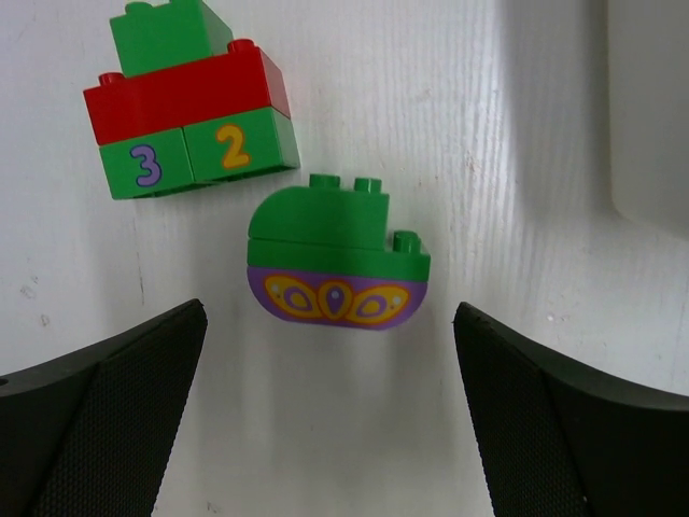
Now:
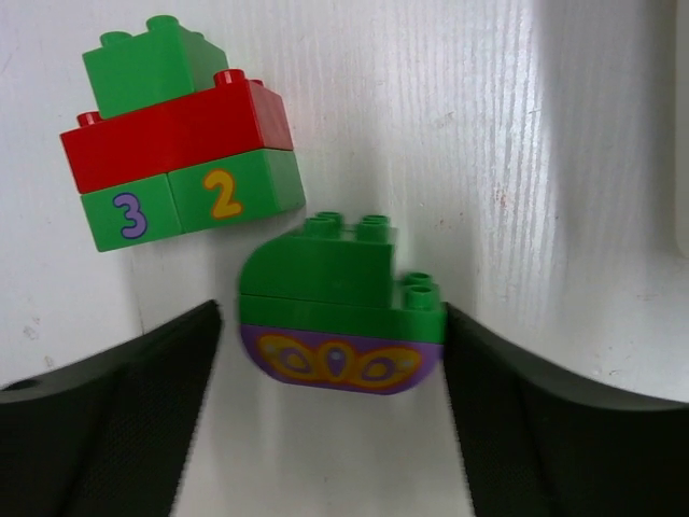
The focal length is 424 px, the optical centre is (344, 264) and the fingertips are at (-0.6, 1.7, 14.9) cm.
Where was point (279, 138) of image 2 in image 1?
[281, 104]
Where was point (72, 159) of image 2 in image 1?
[93, 114]
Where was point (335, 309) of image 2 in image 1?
[335, 251]
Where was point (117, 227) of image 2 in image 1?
[133, 176]
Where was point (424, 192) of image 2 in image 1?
[405, 158]
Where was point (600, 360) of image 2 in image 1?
[553, 306]
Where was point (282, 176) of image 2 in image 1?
[284, 135]
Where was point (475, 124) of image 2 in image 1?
[448, 100]
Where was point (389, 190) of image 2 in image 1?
[374, 155]
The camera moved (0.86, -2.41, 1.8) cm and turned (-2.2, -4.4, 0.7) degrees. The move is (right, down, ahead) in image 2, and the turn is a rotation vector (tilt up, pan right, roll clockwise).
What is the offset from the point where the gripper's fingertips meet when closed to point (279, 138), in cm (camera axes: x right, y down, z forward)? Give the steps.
In image 1: (281, 104)
Lens distortion: small
With the camera's turn undone = (281, 104) rotated by (2.2, 4.4, -0.7) degrees = (311, 87)
Shift in y = 87 - 138 = -51 px
Pixels from centre = 87 - 264 = -177 px
Depth = (focal length × move down - pixels from centre × move ahead) / shift = (424 × (-2.41) - (-177) × 1.8) / (-51) = (-1021.84 - (-318.6)) / (-51) = -703.24 / (-51) = 13.8 cm
Right of the camera = (x - centre x) × depth / focal length = (279 - 344) × 13.8 / 424 = -2.1 cm
Down from the camera = (y - centre y) × depth / focal length = (138 - 264) × 13.8 / 424 = -4.1 cm
From the fingertips = (right, down, depth) - fingertips = (-2.1, -4.1, 13.8) - (-0.6, 1.7, 14.9) = (-1.5, -5.8, -1.1) cm
Would closing now pinch that exact spot? no
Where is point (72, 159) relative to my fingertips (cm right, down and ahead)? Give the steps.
In image 1: (93, 114)
Lens distortion: small
With the camera's turn undone = (93, 114) rotated by (2.2, 4.4, -0.7) degrees = (130, 105)
Shift in x = 130 - 72 = 58 px
Pixels from centre = 130 - 344 = -214 px
Depth = (focal length × move right - pixels from centre × move ahead) / shift = (424 × 0.86 - (-214) × 1.8) / 58 = (364.64 - (-385.2)) / 58 = 749.84 / 58 = 12.9 cm
Right of the camera = (x - centre x) × depth / focal length = (72 - 344) × 12.9 / 424 = -8.3 cm
Down from the camera = (y - centre y) × depth / focal length = (159 - 264) × 12.9 / 424 = -3.2 cm
From the fingertips = (right, down, depth) - fingertips = (-8.3, -3.2, 12.9) - (-0.6, 1.7, 14.9) = (-7.7, -4.9, -2.0) cm
Would closing now pinch that exact spot? no
